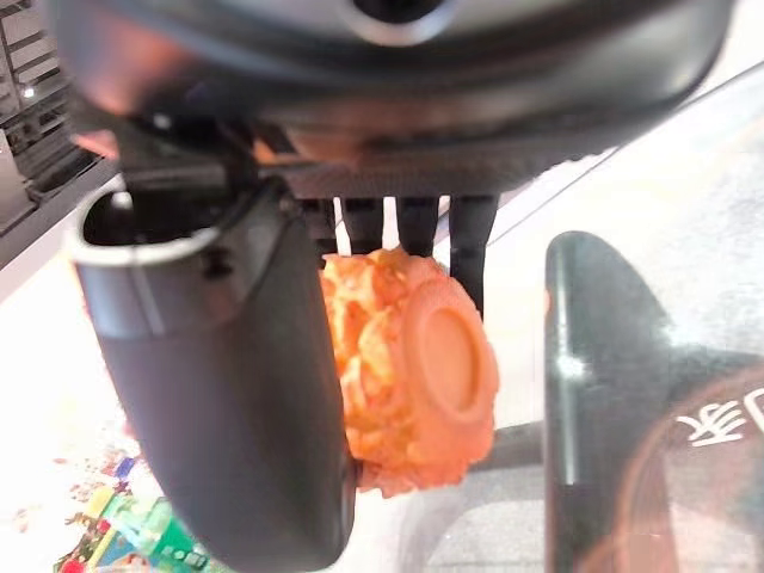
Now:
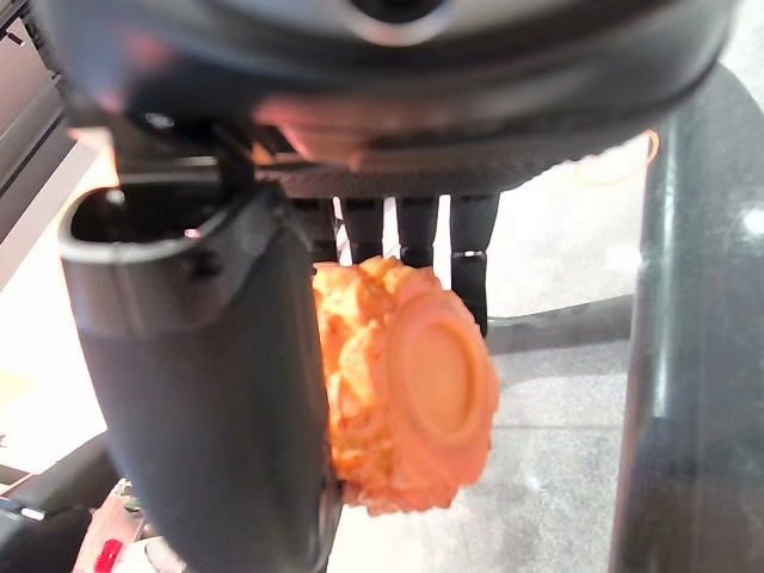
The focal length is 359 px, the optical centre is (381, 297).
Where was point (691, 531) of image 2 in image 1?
out of view
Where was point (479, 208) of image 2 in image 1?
on the gripper
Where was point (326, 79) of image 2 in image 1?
on the gripper
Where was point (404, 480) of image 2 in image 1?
moved
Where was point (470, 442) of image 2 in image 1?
moved
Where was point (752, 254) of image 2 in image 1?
[627, 410]
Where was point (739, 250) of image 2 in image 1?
[617, 404]
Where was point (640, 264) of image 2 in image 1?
[544, 407]
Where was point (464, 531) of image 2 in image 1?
out of view
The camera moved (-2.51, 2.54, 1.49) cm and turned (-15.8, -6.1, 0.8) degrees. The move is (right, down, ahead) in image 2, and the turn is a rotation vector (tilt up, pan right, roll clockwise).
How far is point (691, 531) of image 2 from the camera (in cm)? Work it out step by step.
Match in image 1: out of view, so can't triangulate
Depth by eye ≈ 14.0 cm
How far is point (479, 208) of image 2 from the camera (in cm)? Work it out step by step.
Match in image 1: it moves with the camera, so can't triangulate
Depth by eye ≈ 10.4 cm
